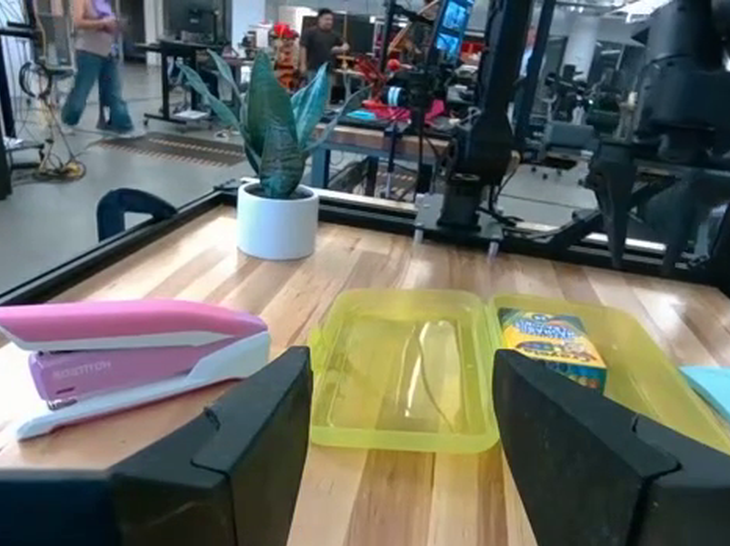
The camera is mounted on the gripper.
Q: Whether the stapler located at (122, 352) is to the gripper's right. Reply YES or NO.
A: NO
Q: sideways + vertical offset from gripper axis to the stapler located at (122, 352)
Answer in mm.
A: It's 164 millimetres to the left and 93 millimetres down.
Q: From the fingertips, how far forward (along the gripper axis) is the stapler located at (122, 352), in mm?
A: 188 millimetres ahead.
